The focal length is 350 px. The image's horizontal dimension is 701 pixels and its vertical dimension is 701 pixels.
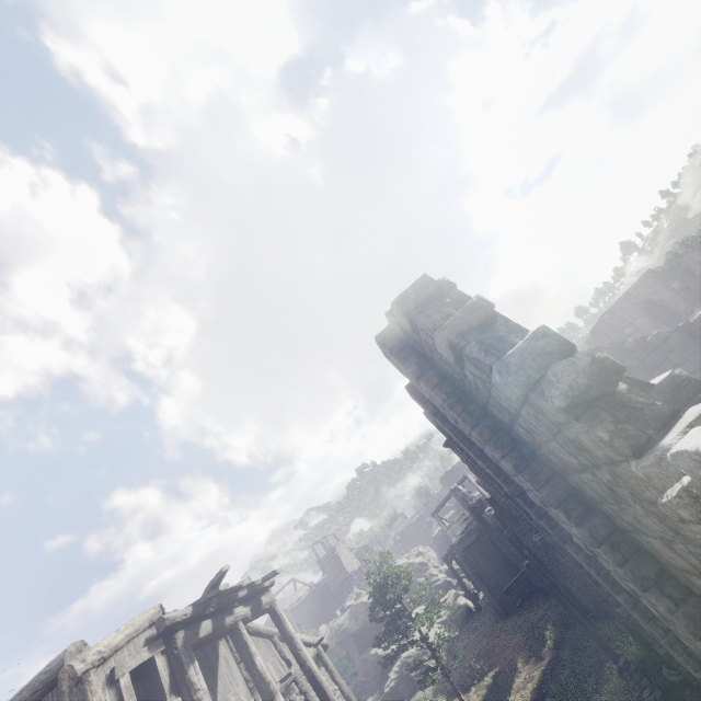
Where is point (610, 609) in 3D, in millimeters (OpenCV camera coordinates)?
(9098, 9059, 12258)

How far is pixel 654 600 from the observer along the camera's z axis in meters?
4.69

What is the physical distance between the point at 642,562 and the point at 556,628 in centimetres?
1883

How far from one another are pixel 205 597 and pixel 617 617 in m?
13.7

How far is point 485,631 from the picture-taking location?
2553 centimetres

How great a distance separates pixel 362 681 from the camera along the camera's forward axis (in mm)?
30250

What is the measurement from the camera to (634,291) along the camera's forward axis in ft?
99.5

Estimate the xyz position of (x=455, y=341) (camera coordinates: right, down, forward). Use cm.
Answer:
(136, -12, 455)

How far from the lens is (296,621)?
47938mm

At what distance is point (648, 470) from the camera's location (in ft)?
8.99

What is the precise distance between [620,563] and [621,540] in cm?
30

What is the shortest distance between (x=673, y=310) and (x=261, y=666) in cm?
3709

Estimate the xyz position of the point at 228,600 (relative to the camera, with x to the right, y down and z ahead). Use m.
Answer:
(-3.59, 7.35, 10.30)

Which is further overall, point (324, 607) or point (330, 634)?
point (324, 607)

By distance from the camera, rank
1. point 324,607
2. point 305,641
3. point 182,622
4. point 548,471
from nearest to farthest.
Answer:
point 548,471 → point 182,622 → point 305,641 → point 324,607

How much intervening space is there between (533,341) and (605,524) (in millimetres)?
3366

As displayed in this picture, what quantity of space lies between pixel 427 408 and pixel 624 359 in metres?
9.50

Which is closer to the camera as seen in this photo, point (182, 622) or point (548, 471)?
point (548, 471)

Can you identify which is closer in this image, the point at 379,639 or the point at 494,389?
the point at 494,389

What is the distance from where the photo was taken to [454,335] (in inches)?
182

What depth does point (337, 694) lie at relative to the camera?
47.7 feet

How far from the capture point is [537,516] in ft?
29.2

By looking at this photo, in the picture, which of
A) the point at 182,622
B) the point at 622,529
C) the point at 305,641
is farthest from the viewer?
the point at 305,641
